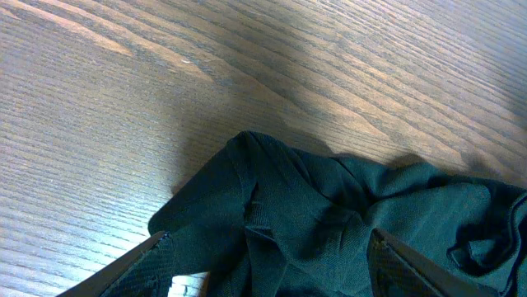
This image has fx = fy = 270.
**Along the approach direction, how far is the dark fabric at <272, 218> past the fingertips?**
2.9 inches ahead.

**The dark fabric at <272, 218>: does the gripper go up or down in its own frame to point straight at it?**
Move down.

